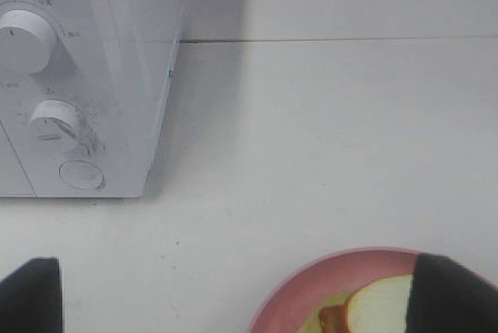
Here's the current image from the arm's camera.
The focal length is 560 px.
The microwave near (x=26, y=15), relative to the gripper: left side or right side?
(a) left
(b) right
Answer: a
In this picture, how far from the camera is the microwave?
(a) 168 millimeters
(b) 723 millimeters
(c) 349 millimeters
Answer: c
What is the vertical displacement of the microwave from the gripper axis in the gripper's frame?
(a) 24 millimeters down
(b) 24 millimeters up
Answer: b
